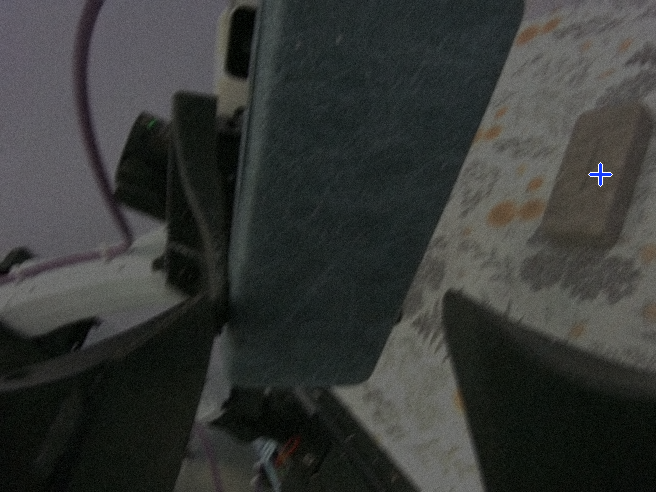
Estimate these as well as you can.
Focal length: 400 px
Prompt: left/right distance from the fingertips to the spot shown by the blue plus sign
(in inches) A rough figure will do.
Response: 11 to the right

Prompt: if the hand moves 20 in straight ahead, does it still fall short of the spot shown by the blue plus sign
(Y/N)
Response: N.

